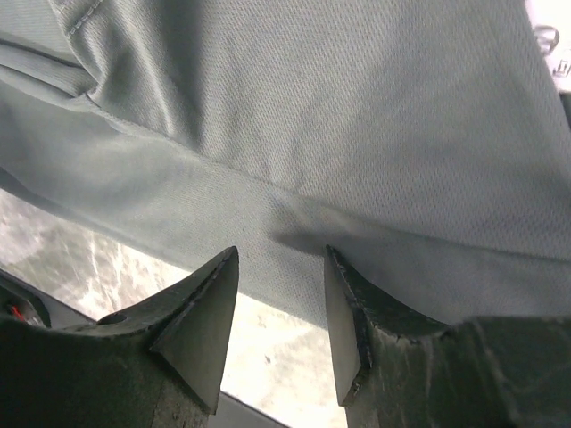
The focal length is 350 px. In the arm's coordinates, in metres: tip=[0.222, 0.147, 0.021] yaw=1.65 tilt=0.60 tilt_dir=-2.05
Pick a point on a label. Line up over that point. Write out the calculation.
Label: at (550, 15)
Spot straight below the gripper: (290, 245)
Offset right in the picture ≈ 0.068 m
Offset up in the picture ≈ 0.090 m
Picture right, in the arm's axes = (cos(yaw), sin(yaw)) = (cos(1.65), sin(1.65)) = (-0.079, 0.997)
Picture up, in the arm's axes = (-sin(yaw), cos(yaw)) = (-0.997, -0.079)
Move = offset right * picture right + offset up * picture up = 0.068 * (-0.079, 0.997) + 0.090 * (-0.997, -0.079) = (-0.095, 0.061) m
Target = tip + move = (0.222, 0.147) + (-0.095, 0.061) = (0.127, 0.208) m
Distance to move = sqrt((-0.095)^2 + 0.061^2) = 0.113 m
Already lined up (within 0.02 m)? 0.113 >= 0.02, so no
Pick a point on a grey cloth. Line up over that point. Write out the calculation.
Grey cloth: at (393, 131)
Spot straight below the gripper: (290, 245)
Offset right in the picture ≈ 0.037 m
Offset up in the picture ≈ 0.058 m
Picture right, in the arm's axes = (cos(yaw), sin(yaw)) = (cos(1.65), sin(1.65)) = (-0.079, 0.997)
Picture up, in the arm's axes = (-sin(yaw), cos(yaw)) = (-0.997, -0.079)
Move = offset right * picture right + offset up * picture up = 0.037 * (-0.079, 0.997) + 0.058 * (-0.997, -0.079) = (-0.061, 0.032) m
Target = tip + move = (0.222, 0.147) + (-0.061, 0.032) = (0.161, 0.179) m
Distance to move = sqrt((-0.061)^2 + 0.032^2) = 0.069 m
Already lined up (within 0.02 m)? 0.069 >= 0.02, so no
